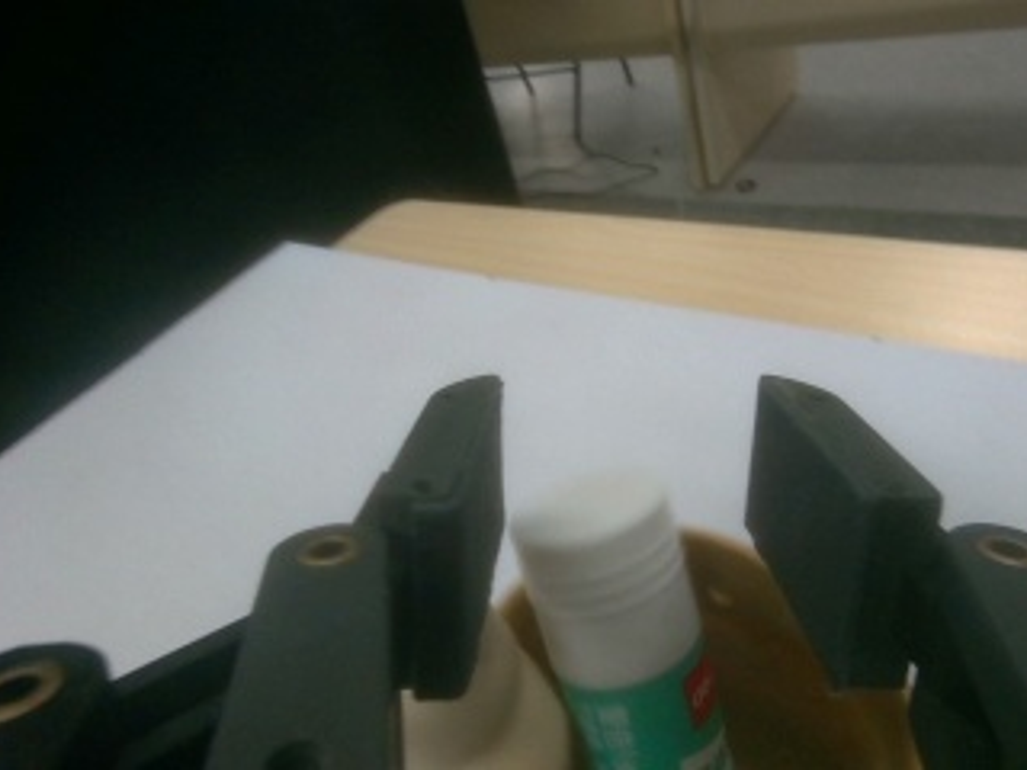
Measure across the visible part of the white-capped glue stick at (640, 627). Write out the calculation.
Actual span ≈ 2.4 cm
Endpoints: (551, 653), (693, 613)
Apparent span = √((693 − 551)² + (653 − 613)²) = 148 px
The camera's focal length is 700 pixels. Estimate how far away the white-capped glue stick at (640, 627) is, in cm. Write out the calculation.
Depth = focal length × actual span ÷ apparent span = 700 × 2.4 ÷ 148 = 11.4 cm
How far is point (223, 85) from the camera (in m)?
0.810
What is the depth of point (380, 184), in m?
1.029
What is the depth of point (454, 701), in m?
0.084
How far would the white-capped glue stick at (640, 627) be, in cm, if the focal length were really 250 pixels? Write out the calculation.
Depth = focal length × actual span ÷ apparent span = 250 × 2.4 ÷ 148 = 4.1 cm
